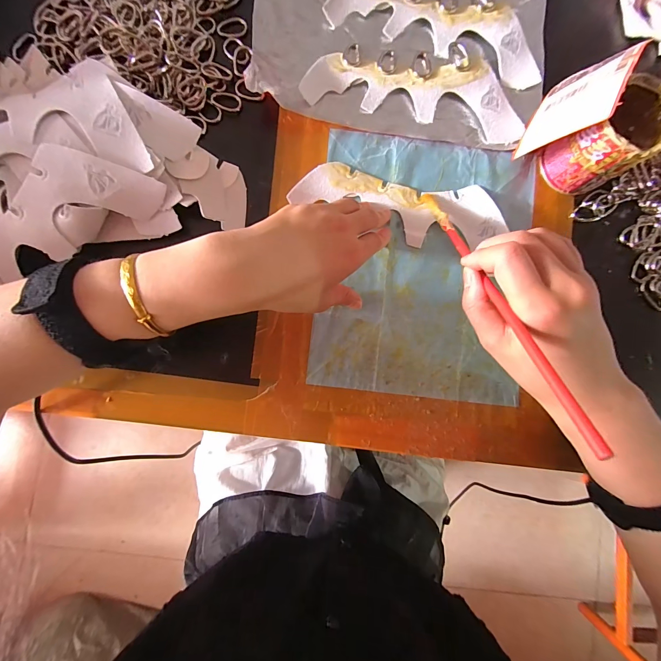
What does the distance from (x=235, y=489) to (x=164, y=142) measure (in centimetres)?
39.5

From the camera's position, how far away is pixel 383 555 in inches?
12.22

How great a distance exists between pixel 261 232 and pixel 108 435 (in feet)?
3.522

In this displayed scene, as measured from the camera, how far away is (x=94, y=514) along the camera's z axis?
0.958 m

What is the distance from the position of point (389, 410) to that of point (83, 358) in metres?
0.238

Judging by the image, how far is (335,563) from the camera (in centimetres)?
26.2

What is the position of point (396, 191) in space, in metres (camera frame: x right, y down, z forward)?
(0.064, -0.135, 0.305)

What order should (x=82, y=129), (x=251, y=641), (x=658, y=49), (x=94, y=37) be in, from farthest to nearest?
(x=658, y=49), (x=94, y=37), (x=82, y=129), (x=251, y=641)

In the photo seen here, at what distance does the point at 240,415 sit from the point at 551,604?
1.429m

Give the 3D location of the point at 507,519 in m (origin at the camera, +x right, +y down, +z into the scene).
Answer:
(0.563, 0.602, 1.004)

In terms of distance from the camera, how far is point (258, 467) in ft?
1.426

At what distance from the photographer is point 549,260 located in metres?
0.186

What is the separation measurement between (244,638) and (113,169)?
0.360m

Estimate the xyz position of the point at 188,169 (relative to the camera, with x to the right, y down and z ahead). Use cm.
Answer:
(-12.9, -14.7, 28.6)

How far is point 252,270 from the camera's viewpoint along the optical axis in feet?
0.623

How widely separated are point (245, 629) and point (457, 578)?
1.141 m

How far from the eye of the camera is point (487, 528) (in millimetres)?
1027

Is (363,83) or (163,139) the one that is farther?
(363,83)

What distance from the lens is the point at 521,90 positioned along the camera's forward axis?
321mm

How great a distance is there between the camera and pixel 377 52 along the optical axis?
315 mm

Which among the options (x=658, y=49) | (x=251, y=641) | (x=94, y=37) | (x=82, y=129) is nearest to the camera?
(x=251, y=641)

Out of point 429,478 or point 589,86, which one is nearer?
point 589,86

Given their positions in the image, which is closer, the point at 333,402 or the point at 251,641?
the point at 251,641
